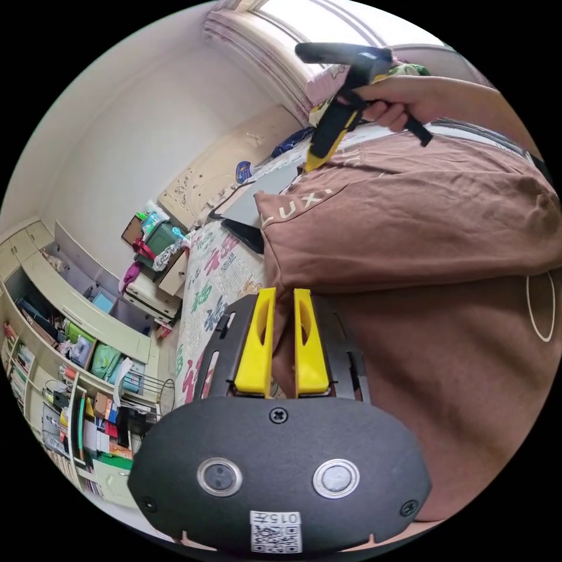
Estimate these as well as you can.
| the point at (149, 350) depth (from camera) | 159.1 centimeters |
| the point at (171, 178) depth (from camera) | 132.2 centimeters |
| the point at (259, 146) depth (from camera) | 149.0 centimeters |
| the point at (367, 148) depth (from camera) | 28.8 centimeters |
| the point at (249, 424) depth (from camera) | 4.2 centimeters |
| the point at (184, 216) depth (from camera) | 152.1 centimeters |
